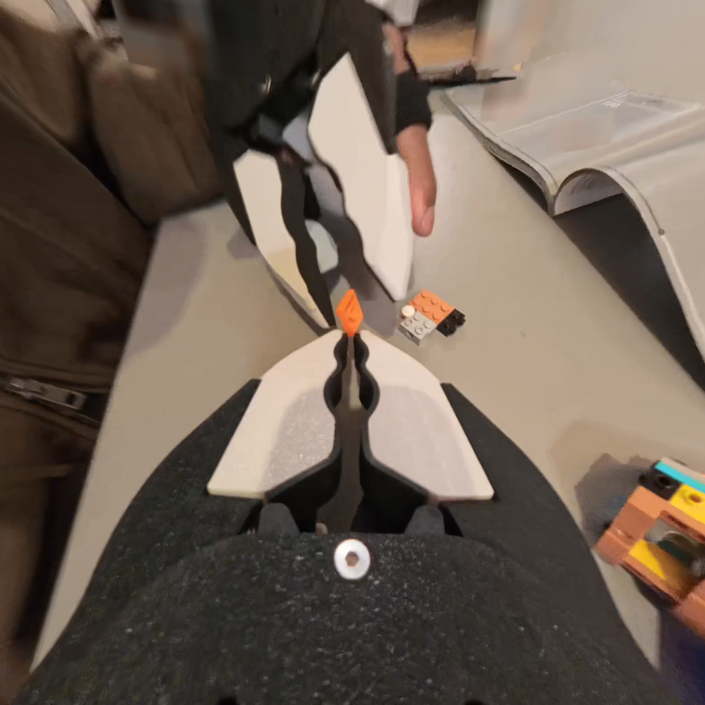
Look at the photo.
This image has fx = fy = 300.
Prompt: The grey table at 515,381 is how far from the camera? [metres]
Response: Close to 0.166 metres.

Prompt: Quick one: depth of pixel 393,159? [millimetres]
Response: Around 114 millimetres.

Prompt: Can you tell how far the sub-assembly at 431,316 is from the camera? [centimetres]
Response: About 18.5 centimetres.

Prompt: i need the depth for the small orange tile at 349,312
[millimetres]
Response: Approximately 139 millimetres.

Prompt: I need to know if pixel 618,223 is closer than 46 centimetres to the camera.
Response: yes

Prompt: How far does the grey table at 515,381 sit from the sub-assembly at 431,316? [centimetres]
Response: Close to 6.0 centimetres.

